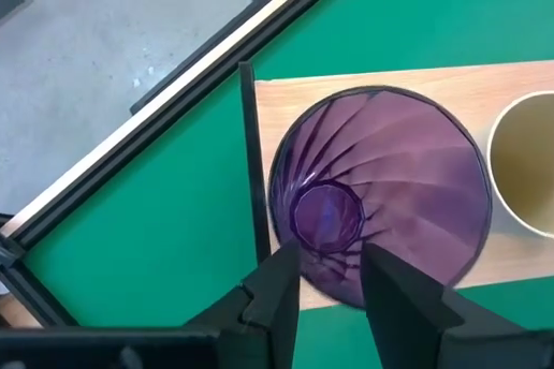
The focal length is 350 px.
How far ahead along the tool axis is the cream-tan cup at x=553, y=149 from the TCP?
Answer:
That'd be 0.108 m.
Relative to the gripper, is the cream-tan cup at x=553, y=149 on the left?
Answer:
No
